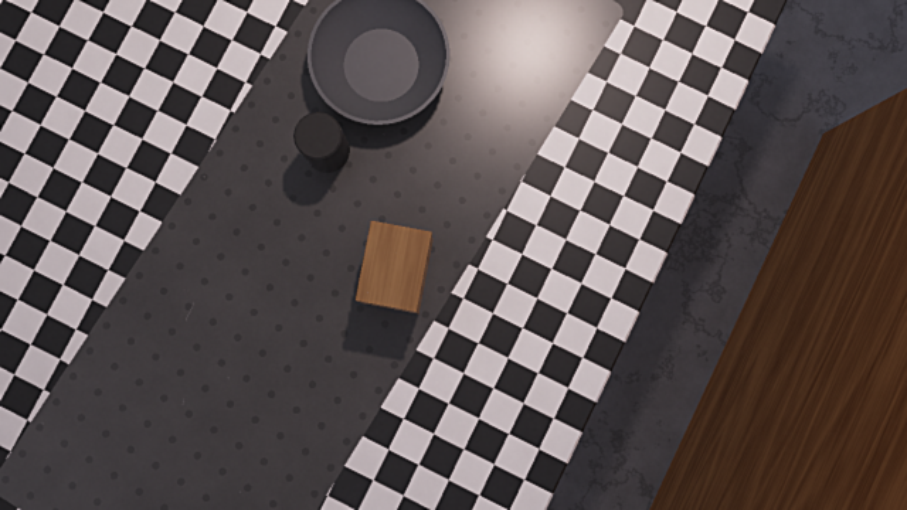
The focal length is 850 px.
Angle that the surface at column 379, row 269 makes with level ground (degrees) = 0
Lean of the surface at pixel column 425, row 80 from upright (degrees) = 45
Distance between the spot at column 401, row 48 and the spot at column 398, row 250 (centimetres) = 17.9
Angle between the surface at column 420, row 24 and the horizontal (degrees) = 47
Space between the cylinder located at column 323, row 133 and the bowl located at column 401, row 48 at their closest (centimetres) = 0.9
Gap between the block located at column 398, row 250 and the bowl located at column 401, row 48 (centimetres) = 8.0
